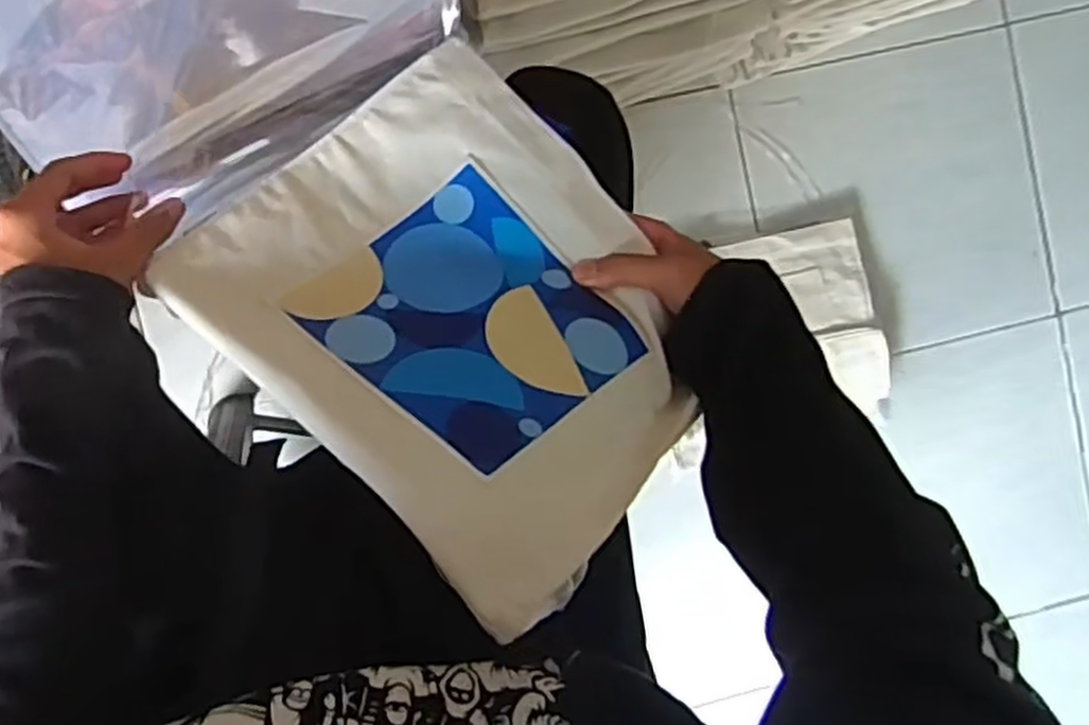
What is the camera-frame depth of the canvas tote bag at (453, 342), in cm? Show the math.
Edge pixels: (186, 227), (564, 605)
Physical span across the view ≈ 29.0 cm
Span in the image = √((564 - 186)² + (605 - 227)²) = 535 px
Focal length ≈ 840 px
Depth = focal length × physical span / span in the image = 840 × 29.0 / 535 = 45.5 cm
